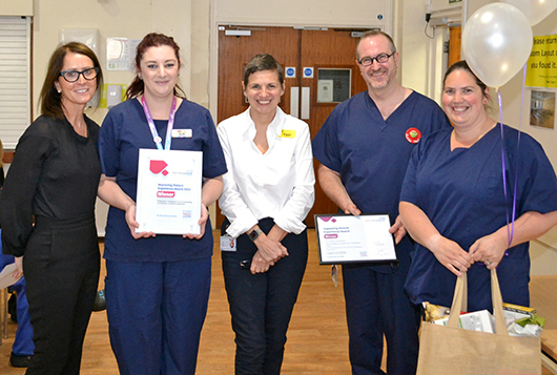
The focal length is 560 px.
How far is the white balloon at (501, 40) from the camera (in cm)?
191.9
